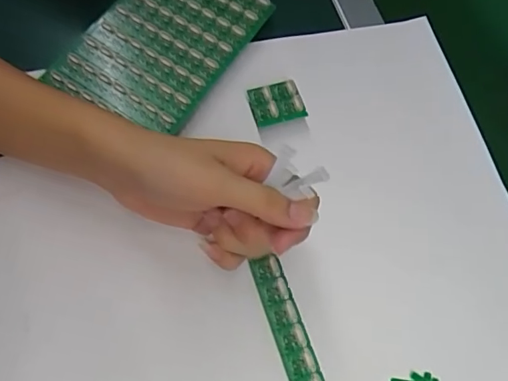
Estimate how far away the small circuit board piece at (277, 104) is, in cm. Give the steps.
Endpoints: (250, 110), (301, 97)
True size ≈ 4.4 cm
Size in pixels = √((301 - 250)² + (110 - 97)²) = 53 px
Focal length ≈ 480 px
Distance = focal length · true size / size in pixels = 480 · 4.4 / 53 = 39.8 cm
